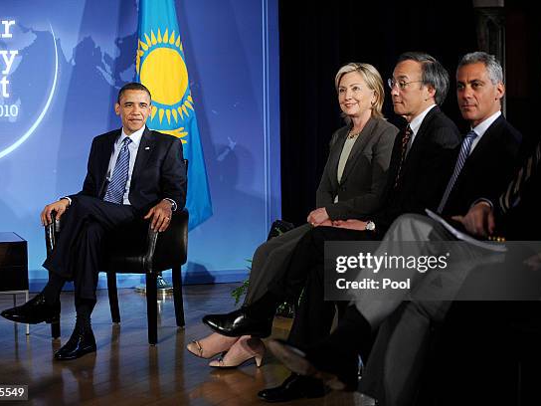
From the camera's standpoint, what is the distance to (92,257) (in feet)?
14.4

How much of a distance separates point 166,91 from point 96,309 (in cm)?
164

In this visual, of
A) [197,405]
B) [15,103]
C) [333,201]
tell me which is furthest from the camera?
[15,103]

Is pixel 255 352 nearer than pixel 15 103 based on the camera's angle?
Yes

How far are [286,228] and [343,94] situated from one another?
0.81 meters

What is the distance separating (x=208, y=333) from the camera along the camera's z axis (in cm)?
471

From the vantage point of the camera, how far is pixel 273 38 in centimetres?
688

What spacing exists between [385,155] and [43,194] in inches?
136

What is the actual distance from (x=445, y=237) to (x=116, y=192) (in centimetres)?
243

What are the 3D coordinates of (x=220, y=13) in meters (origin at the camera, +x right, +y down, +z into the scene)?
(-0.39, -1.46, 6.76)

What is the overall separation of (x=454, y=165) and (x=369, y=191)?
613 mm

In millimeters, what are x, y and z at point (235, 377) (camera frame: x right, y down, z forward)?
(-152, 752, 3769)

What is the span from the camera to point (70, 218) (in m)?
4.41

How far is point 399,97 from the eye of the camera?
3.71 meters

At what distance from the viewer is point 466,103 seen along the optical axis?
3431mm

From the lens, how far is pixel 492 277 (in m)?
2.74

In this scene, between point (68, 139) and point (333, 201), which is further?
point (68, 139)

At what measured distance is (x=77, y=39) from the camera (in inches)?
258

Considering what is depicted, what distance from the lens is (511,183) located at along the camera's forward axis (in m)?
2.95

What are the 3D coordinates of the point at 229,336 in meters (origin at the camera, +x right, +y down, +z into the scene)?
(-0.18, 0.57, 3.73)

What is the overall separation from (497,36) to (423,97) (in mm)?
1575

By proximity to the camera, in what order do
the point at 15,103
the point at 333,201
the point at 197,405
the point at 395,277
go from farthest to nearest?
the point at 15,103 → the point at 333,201 → the point at 197,405 → the point at 395,277

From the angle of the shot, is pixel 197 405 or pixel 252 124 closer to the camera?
pixel 197 405
